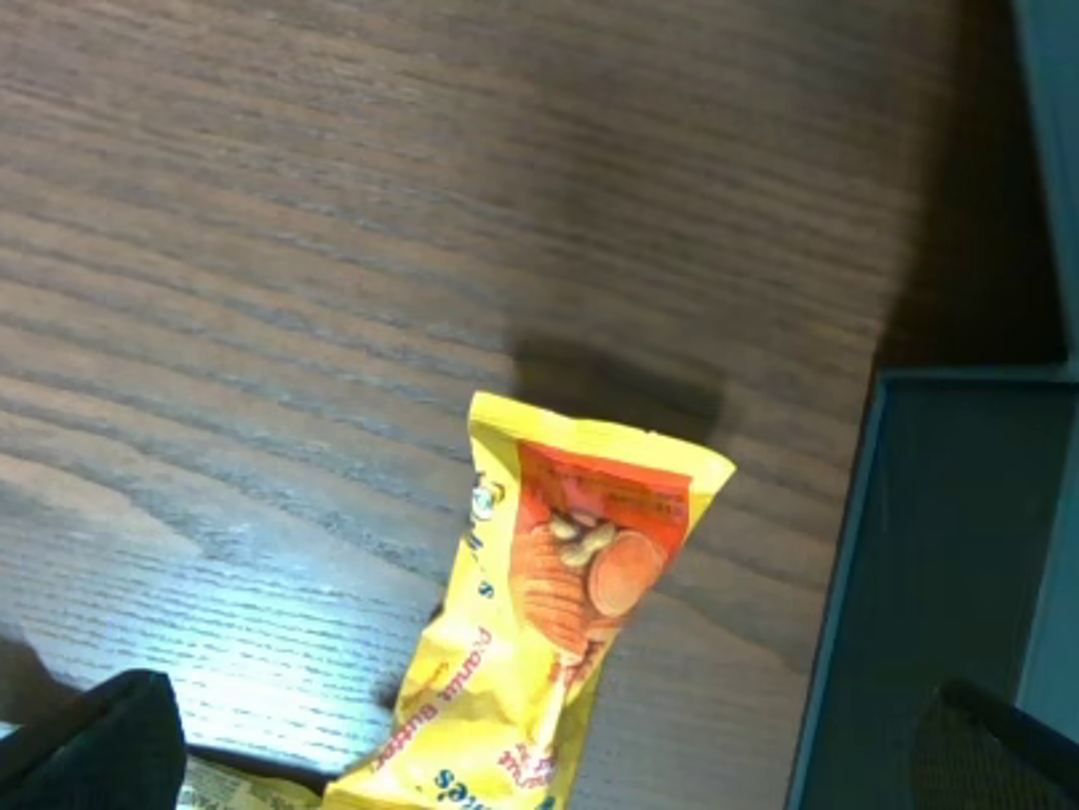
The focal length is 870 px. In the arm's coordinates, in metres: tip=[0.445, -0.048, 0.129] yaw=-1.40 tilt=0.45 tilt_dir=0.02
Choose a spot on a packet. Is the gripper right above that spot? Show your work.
Packet: at (596, 490)
Going straight down, the gripper lands at: (503, 556)
Gap right in the image ≈ 0.021 m
Gap up in the image ≈ 0.016 m
Image right, in the arm's axes = (cos(yaw), sin(yaw)) = (cos(-1.40), sin(-1.40)) = (0.170, -0.985)
Image up, in the arm's axes = (-sin(yaw), cos(yaw)) = (0.985, 0.170)
Move = gap right × image right + gap up × image up = 0.021 × (0.170, -0.985) + 0.016 × (0.985, 0.170) = (0.019, -0.018) m
Goal = tip + move = (0.445, -0.048) + (0.019, -0.018) = (0.464, -0.066) m
Distance to move = √(0.019² + (-0.018)²) = 0.026 m
Lined up (within 0.02 m)? 0.026 ≥ 0.02, so no
